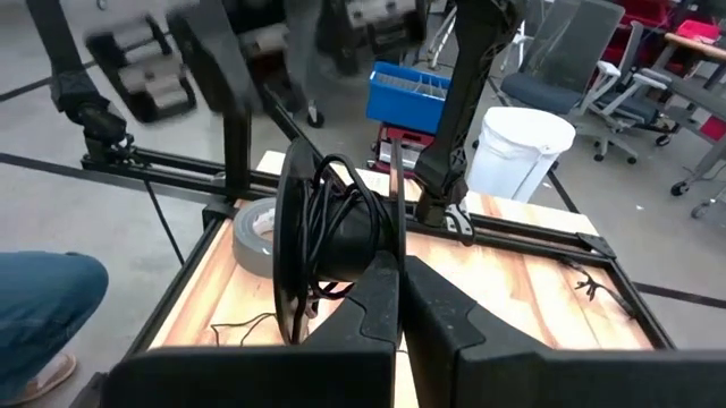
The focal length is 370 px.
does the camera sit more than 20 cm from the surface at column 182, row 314 Yes.
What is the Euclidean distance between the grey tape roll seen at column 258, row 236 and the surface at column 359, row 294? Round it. Approx. 49 cm.
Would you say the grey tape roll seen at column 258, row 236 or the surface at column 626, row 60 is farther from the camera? The surface at column 626, row 60.
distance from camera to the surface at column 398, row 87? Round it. Approx. 200 cm.
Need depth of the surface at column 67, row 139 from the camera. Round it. Approx. 198 cm.
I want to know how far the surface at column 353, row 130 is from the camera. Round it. Approx. 272 cm.
